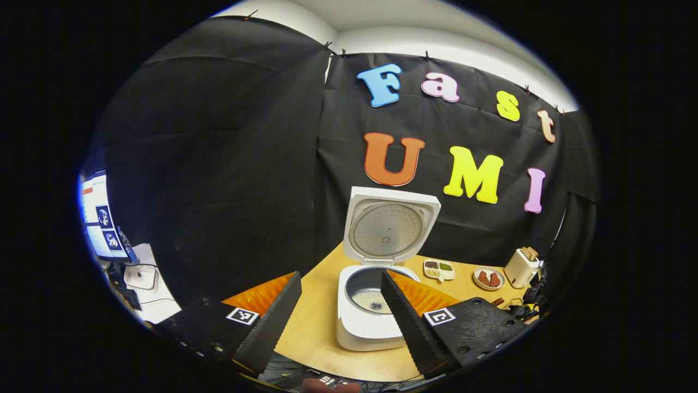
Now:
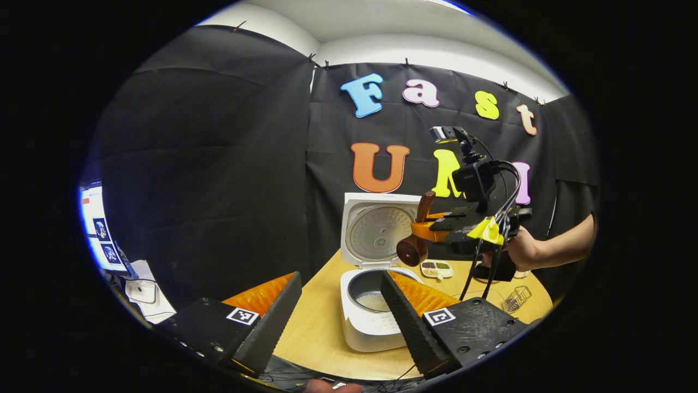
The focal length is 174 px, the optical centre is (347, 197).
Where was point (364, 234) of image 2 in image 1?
[368, 230]
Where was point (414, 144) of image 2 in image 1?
[429, 138]
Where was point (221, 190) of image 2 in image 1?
[228, 176]
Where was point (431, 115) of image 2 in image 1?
[450, 110]
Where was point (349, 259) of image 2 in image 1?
[351, 254]
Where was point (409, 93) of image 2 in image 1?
[428, 86]
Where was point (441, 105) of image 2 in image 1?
[461, 100]
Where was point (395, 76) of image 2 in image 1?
[414, 68]
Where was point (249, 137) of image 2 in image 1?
[259, 122]
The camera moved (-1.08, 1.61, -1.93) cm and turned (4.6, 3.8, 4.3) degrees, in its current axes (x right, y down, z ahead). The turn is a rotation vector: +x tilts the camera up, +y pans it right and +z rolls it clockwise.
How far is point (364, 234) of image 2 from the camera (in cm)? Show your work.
Match in image 1: (368, 230)
Lens distortion: small
With the camera's turn undone = (368, 230) rotated by (-4.6, -3.8, -4.3) degrees = (360, 243)
Disparity in y = 243 - 234 = 9 px, too small to triangulate
Depth: about 43.3 cm
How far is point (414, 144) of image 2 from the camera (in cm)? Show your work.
Match in image 1: (429, 138)
Lens distortion: too large to triangulate
Depth: about 84.7 cm
